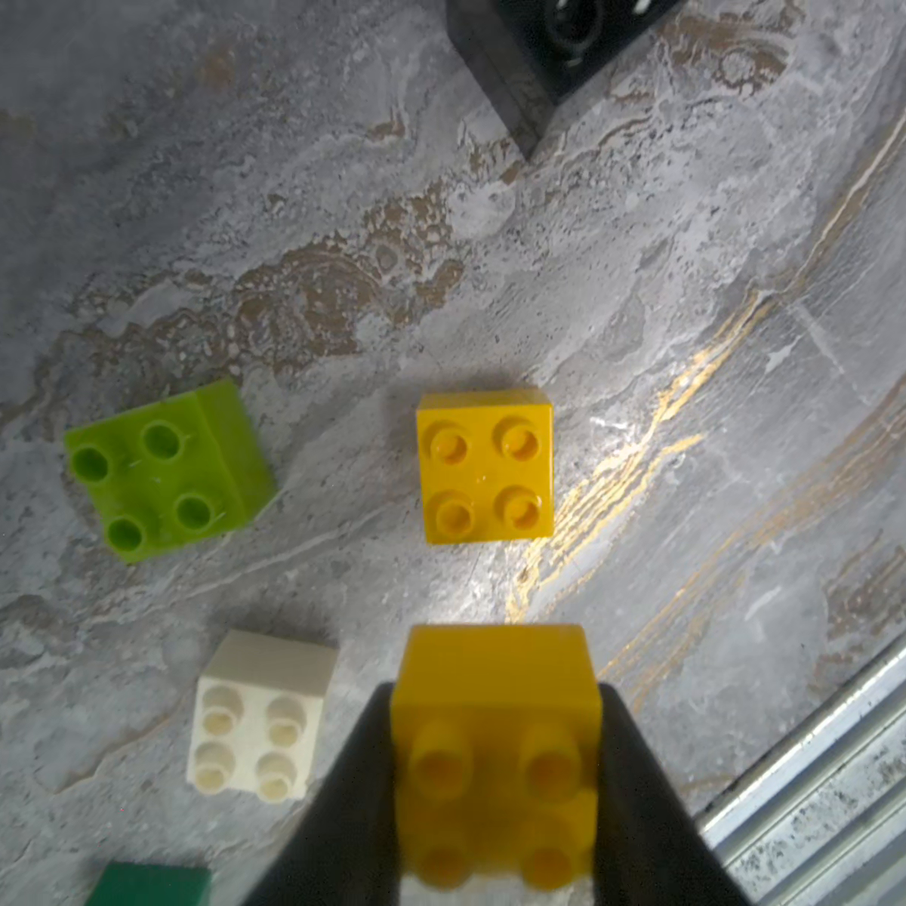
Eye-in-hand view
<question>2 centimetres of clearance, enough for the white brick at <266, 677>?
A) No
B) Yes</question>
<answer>A</answer>
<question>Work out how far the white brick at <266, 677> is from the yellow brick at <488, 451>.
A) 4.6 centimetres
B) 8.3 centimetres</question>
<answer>B</answer>
